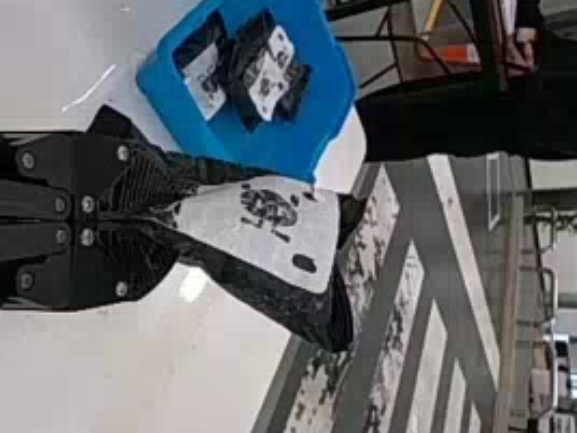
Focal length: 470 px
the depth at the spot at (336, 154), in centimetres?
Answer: Around 78.2 cm
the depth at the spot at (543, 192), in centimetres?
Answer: Around 769.6 cm
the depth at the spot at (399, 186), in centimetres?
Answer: Around 325.0 cm
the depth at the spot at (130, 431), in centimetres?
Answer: Around 43.2 cm
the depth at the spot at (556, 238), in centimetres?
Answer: Around 790.8 cm
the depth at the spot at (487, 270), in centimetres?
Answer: Around 590.7 cm
